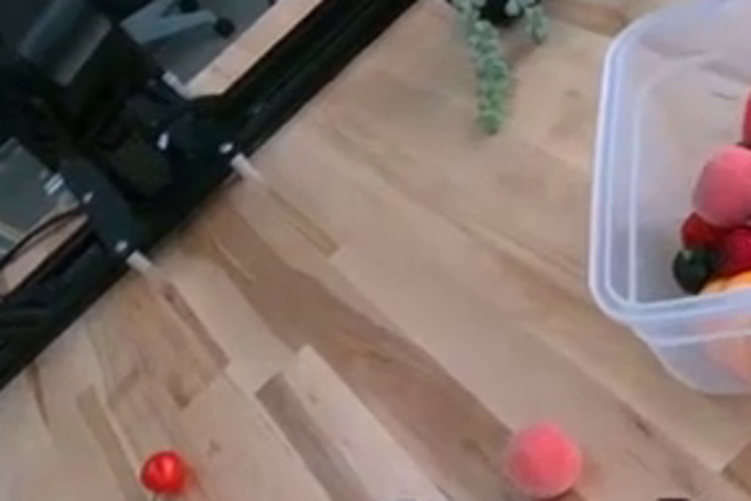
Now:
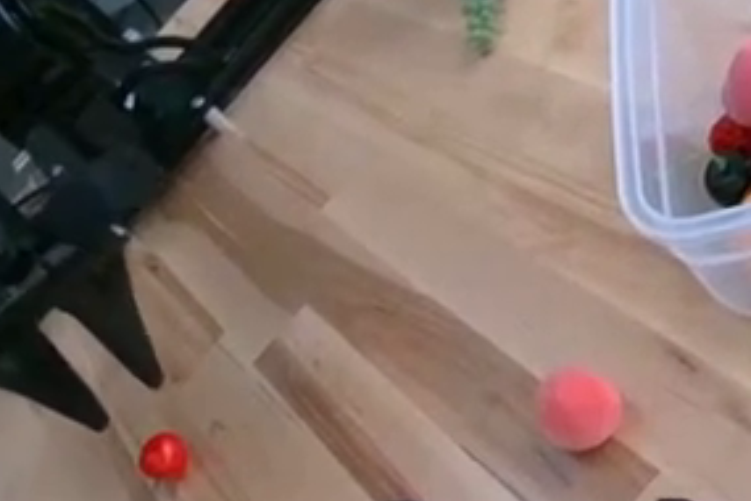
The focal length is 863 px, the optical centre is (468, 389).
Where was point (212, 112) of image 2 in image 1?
[238, 158]
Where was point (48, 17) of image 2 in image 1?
[100, 62]
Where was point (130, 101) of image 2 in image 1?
[163, 141]
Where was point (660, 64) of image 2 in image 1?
[640, 164]
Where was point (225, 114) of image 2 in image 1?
[250, 161]
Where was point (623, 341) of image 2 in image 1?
[590, 404]
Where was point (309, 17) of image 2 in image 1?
[336, 79]
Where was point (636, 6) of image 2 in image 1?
[622, 113]
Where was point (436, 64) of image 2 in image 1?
[447, 136]
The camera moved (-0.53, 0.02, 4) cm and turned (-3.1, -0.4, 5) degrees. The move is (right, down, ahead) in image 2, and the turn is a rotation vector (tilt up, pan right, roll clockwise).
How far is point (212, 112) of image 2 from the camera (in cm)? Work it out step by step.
Same point in image 1: (238, 158)
Lens distortion: small
With the camera's turn undone = (238, 158) rotated by (3.1, 0.4, -5) degrees = (219, 129)
Shift in y = 129 - 112 = 17 px
Pixels from centre = 129 - 389 = -260 px
Depth = (focal length * move down - pixels from centre * move ahead) / shift = (863 * 0.02 - (-260) * 4) / 17 = (17.26 - (-1040)) / 17 = 1057.26 / 17 = 62.2 cm
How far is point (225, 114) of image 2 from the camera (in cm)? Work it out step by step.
Same point in image 1: (250, 161)
Lens distortion: small
With the camera's turn undone = (250, 161) rotated by (3.1, 0.4, -5) degrees = (232, 131)
Shift in y = 131 - 114 = 17 px
Pixels from centre = 131 - 389 = -258 px
Depth = (focal length * move down - pixels from centre * move ahead) / shift = (863 * 0.02 - (-258) * 4) / 17 = (17.26 - (-1032)) / 17 = 1049.26 / 17 = 61.7 cm
